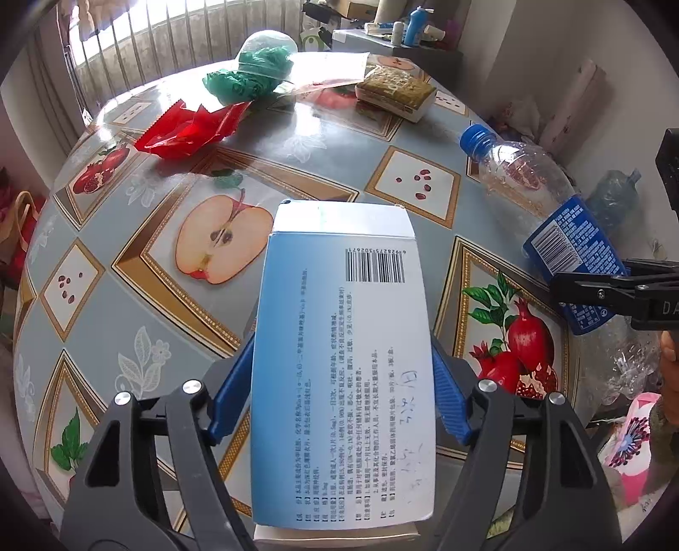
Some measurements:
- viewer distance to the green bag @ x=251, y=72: 8.0 inches
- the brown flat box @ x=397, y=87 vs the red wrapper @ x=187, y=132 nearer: the red wrapper
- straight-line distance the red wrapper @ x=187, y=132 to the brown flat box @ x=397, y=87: 8.4 inches
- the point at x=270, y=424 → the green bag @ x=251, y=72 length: 11.7 inches
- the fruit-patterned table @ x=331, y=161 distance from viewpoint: 8.3 inches
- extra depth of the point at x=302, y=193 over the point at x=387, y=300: 3.2 inches
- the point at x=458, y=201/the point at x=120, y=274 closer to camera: the point at x=120, y=274
